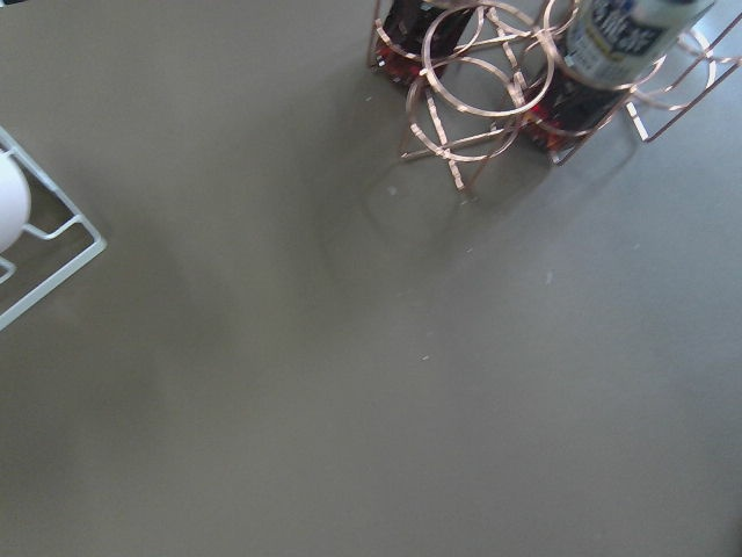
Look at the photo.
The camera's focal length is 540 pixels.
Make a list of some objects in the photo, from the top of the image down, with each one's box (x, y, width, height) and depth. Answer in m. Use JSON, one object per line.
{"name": "dark red bottle", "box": [376, 0, 98, 86], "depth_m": 0.423}
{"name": "dark red bottle", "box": [525, 0, 189, 151], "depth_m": 0.359}
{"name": "white wire rack", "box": [0, 128, 107, 203], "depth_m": 0.384}

